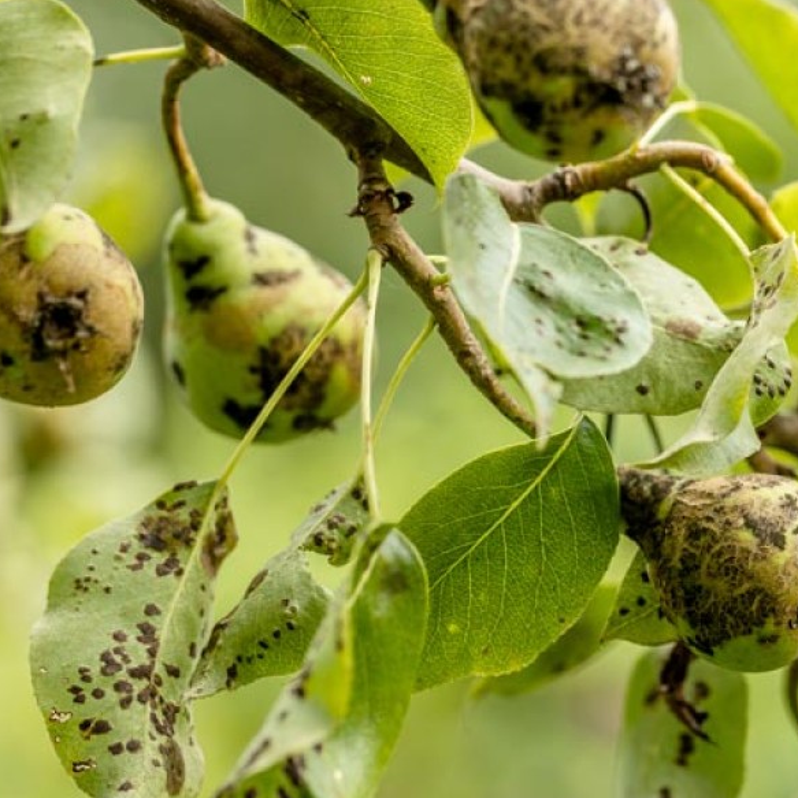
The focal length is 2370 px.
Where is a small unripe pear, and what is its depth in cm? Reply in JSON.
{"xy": [256, 327], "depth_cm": 41.5}
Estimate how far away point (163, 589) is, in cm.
37.4
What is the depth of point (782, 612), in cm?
35.4
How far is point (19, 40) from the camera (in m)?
0.348
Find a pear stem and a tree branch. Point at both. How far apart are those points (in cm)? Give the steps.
Pear stem: pixel (177, 132), depth ≈ 40.6 cm
Tree branch: pixel (430, 289), depth ≈ 35.4 cm
Difference across the image ≈ 5.8 cm
Depth difference = 40.6 − 35.4 = 5.2 cm
Distance = √(difference across the image² + depth difference²) = √(5.8² + 5.2²) = 7.8 cm
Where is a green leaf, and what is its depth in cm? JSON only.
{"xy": [133, 653], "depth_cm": 36.6}
